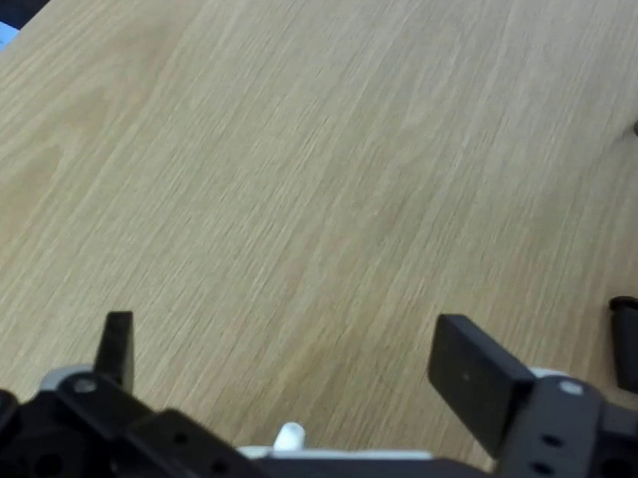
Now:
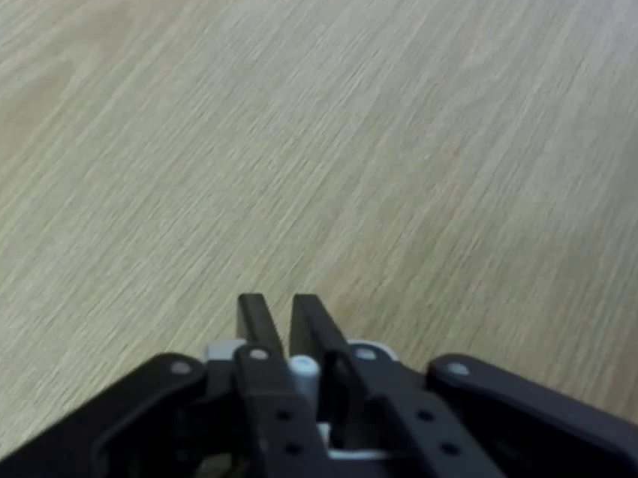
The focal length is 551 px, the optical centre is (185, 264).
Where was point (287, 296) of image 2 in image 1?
[264, 349]
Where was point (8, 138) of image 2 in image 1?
[8, 222]
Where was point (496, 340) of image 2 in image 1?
hidden
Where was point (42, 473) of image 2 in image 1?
on the gripper
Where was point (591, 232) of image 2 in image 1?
[518, 271]
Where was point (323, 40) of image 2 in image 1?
[280, 111]
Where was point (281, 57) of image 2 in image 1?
[244, 129]
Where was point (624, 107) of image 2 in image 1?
[540, 156]
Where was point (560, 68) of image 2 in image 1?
[484, 124]
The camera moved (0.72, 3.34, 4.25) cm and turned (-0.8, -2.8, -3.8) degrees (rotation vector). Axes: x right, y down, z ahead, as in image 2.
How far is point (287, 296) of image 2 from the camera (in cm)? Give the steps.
In image 1: (264, 349)
Lens distortion: small
Without the rotation = (264, 349) rotated by (0.8, 2.8, 3.8) degrees = (286, 348)
Disparity in y = 348 - 296 = 52 px
Pixels from centre = 348 - 264 = 84 px
Depth = (focal length · move down - pixels from centre · move ahead) / disparity = (551 · 3.34 - 84 · 4.25) / 52 = (1840.34 - 357) / 52 = 1483.34 / 52 = 28.5 cm
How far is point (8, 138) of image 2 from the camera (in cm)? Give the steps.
In image 1: (8, 222)
Lens distortion: small
Without the rotation = (8, 222) rotated by (0.8, 2.8, 3.8) degrees = (40, 204)
Disparity in y = 204 - 138 = 66 px
Pixels from centre = 204 - 264 = -60 px
Depth = (focal length · move down - pixels from centre · move ahead) / disparity = (551 · 3.34 - (-60) · 4.25) / 66 = (1840.34 - (-255)) / 66 = 2095.34 / 66 = 31.7 cm
